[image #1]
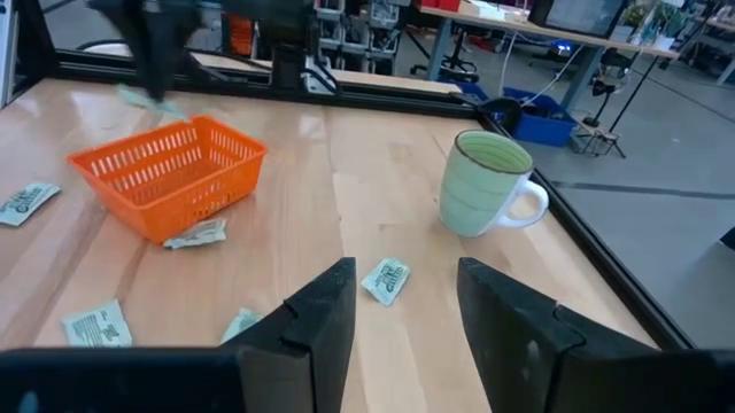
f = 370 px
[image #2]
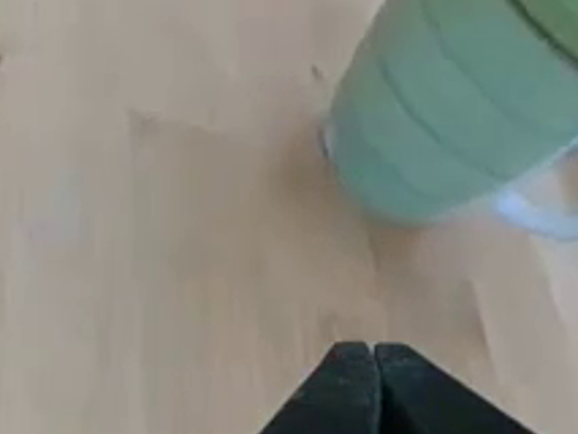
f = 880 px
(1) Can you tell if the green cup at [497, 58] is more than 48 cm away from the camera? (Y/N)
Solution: N.
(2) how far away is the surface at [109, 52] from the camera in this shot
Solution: 30.6 cm.
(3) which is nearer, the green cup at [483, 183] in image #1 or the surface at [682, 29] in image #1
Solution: The green cup at [483, 183] in image #1.
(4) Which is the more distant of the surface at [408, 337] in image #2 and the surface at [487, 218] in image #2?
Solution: The surface at [487, 218] in image #2.
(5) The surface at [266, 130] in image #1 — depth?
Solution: 55.1 cm.
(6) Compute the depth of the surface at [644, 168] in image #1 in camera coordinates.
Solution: 269.6 cm.
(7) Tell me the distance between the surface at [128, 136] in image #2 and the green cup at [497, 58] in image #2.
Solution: 12.0 cm.
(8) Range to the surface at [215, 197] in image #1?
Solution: 37.7 cm.
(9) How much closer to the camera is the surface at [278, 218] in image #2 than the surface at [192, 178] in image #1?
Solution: 12.7 cm.
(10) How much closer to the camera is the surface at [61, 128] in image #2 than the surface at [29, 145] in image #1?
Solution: 15.1 cm.
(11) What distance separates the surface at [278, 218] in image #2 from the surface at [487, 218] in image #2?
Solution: 11.2 cm.
